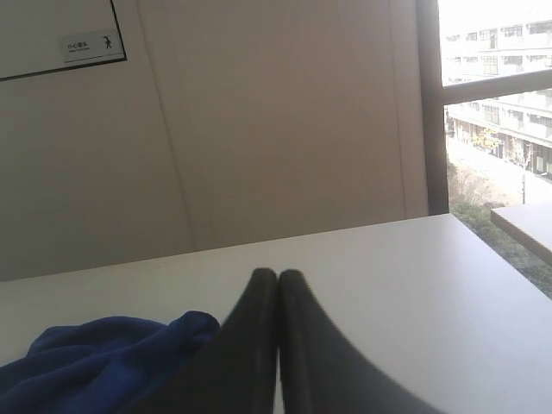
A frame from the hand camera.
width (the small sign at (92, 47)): 6.3 cm
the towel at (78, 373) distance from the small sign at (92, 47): 72.0 cm
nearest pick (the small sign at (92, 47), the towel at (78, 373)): the towel
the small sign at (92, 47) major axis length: 13.0 cm
